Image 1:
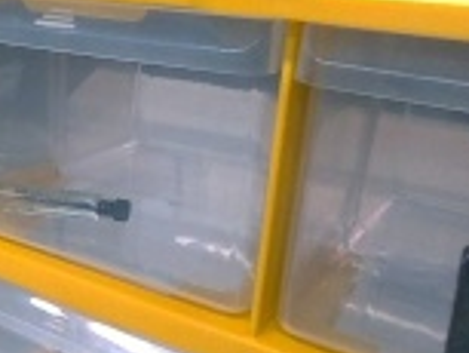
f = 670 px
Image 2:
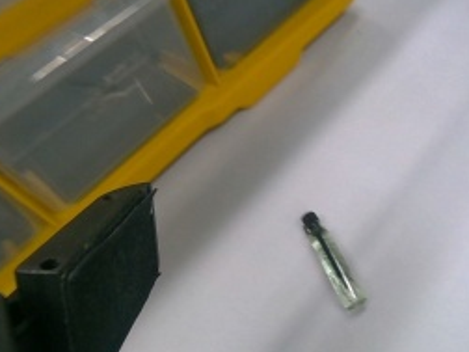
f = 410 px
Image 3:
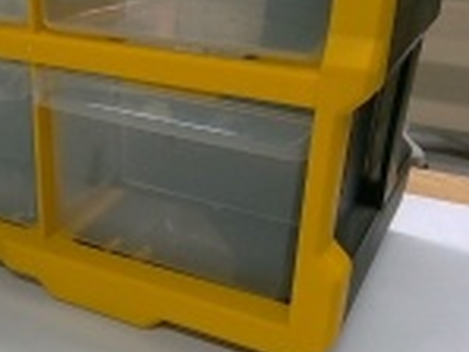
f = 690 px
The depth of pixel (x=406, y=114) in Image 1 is 15.4cm.
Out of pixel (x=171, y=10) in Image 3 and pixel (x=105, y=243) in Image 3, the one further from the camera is pixel (x=105, y=243) in Image 3.
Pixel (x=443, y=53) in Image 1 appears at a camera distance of 13.8cm.
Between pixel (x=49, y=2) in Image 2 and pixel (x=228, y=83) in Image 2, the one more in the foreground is pixel (x=49, y=2) in Image 2.
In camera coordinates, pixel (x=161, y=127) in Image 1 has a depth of 18.3cm.
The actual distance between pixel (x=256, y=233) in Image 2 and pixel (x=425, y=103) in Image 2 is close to 12.6cm.
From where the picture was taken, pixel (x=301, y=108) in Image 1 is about 16.3cm away.
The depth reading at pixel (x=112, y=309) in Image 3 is 29.1cm.
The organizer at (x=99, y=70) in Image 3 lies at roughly 25.9cm from the camera.
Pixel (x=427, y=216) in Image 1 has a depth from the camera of 16.0cm.
